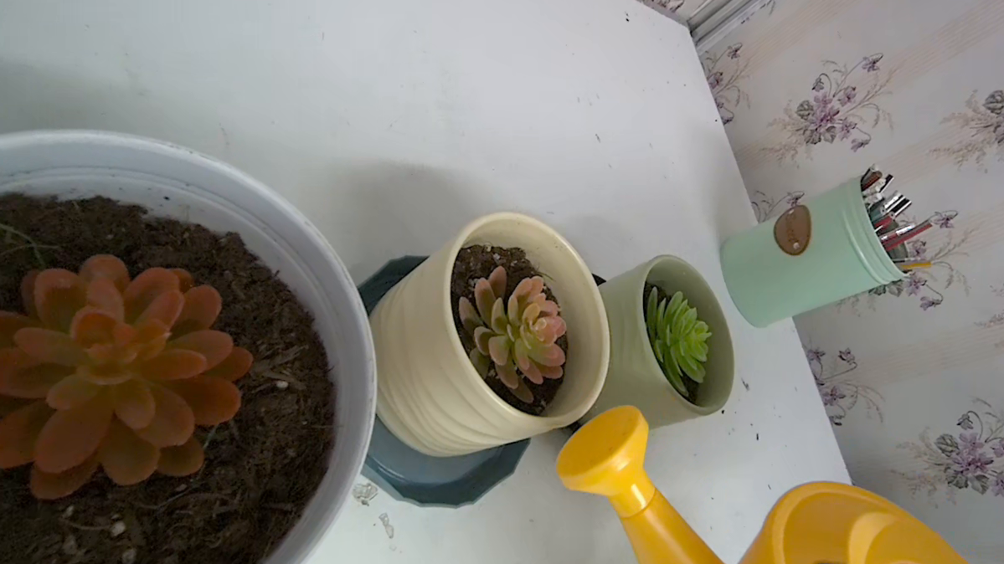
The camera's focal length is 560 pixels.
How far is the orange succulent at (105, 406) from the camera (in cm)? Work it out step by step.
Real size ~ 5.6 cm
Edge pixels: (80, 268), (119, 483)
Size in the image = sqrt((119 - 80)**2 + (483 - 268)**2) = 219 px
Distance = focal length * real size / size in the image = 560 * 5.6 / 219 = 14.3 cm
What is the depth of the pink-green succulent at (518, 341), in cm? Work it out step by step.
Real size ~ 5.7 cm
Edge pixels: (482, 279), (542, 381)
Size in the image = sqrt((542 - 482)**2 + (381 - 279)**2) = 118 px
Distance = focal length * real size / size in the image = 560 * 5.7 / 118 = 27.1 cm
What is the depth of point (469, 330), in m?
0.275
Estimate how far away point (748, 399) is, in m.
0.576
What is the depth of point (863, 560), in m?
0.215
